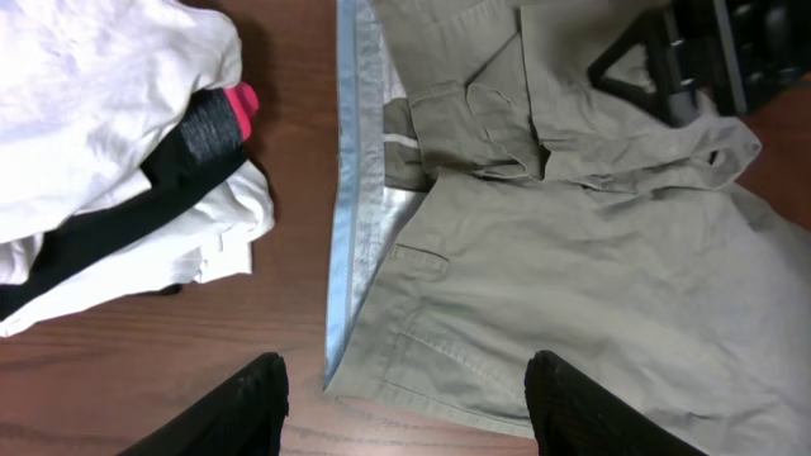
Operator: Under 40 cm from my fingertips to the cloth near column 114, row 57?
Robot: Yes
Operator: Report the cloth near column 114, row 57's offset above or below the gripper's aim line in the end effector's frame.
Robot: 5.7 cm up
